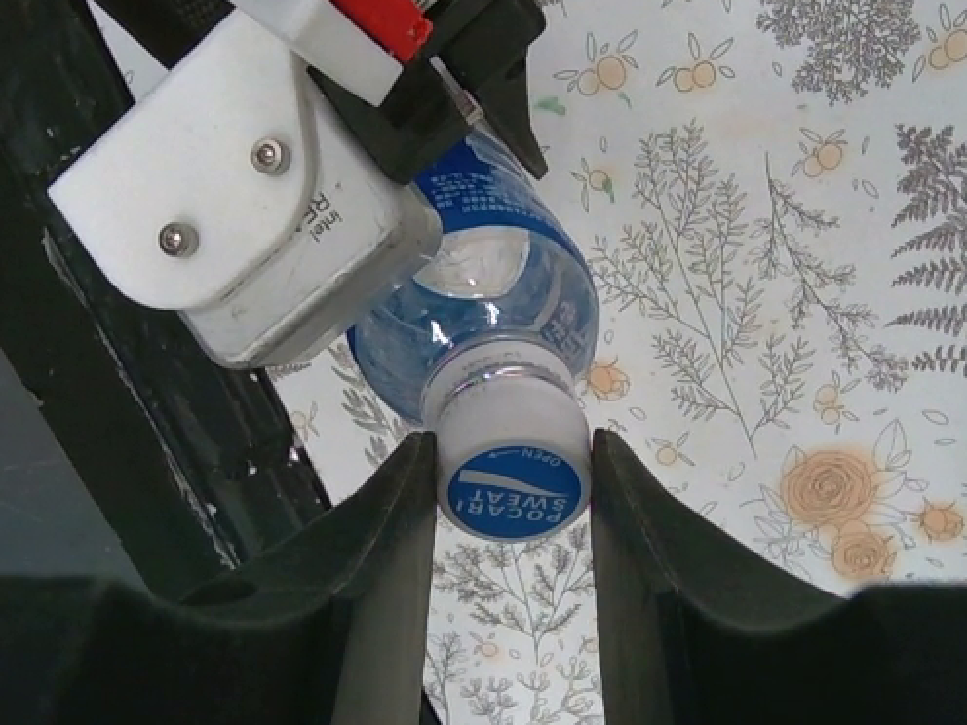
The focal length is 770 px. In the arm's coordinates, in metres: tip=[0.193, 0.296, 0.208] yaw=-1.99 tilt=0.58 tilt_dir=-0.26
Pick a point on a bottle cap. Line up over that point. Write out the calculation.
Bottle cap: at (515, 486)
Going straight down, the gripper lands at: (567, 260)
Error right in the image ≈ 0.002 m
Error up in the image ≈ 0.001 m
Image right, in the arm's axes = (cos(yaw), sin(yaw)) = (cos(-1.99), sin(-1.99)) = (-0.407, -0.913)
Image up, in the arm's axes = (-sin(yaw), cos(yaw)) = (0.913, -0.407)
Move = error right × image right + error up × image up = 0.002 × (-0.407, -0.913) + 0.001 × (0.913, -0.407) = (0.000, -0.002) m
Goal = tip + move = (0.193, 0.296) + (0.000, -0.002) = (0.193, 0.294) m
Length of the move = √(0.000² + (-0.002)²) = 0.002 m
Already lined up (within 0.02 m)? 0.002 < 0.02, so yes
